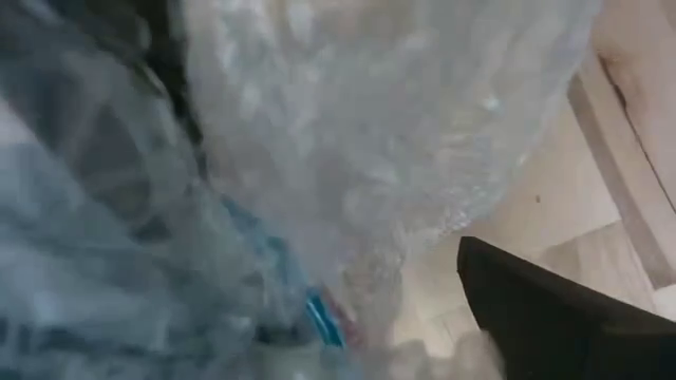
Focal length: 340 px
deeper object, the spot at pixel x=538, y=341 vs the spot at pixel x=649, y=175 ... spot at pixel x=649, y=175
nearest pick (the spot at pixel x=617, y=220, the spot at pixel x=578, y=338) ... spot at pixel x=578, y=338
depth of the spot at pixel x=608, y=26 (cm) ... 11.5
